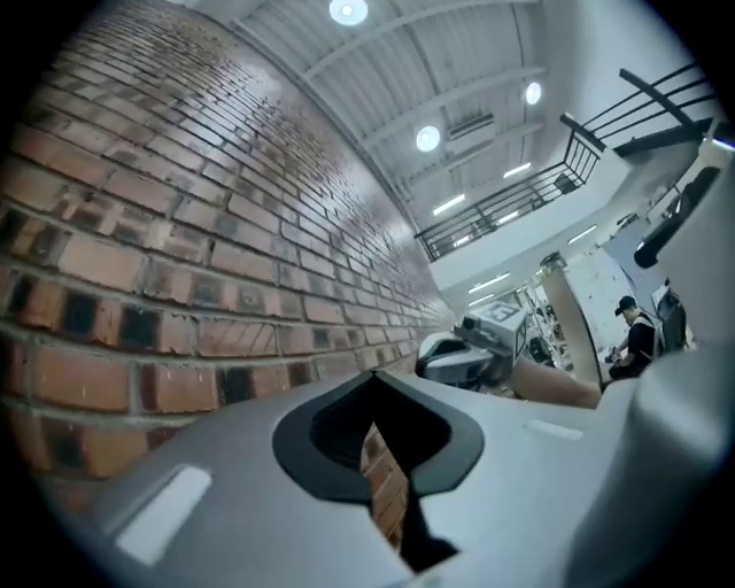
Question: Which is the more faraway one, pixel (x=332, y=323) or pixel (x=480, y=172)?
Answer: Pixel (x=480, y=172) is the farther one.

Question: How far is pixel (x=405, y=343) away from pixel (x=387, y=222)?
Answer: Estimated: 1.20 metres.

Question: Pixel (x=405, y=343) vs pixel (x=387, y=248): is the first one farther from the camera? (yes/no)
Answer: No

Question: Depth to pixel (x=516, y=249), please.
Answer: I'd estimate 2.47 metres.

Question: Tell me the distance between the camera and pixel (x=387, y=222).
Answer: Pixel (x=387, y=222) sits about 1.51 metres away.

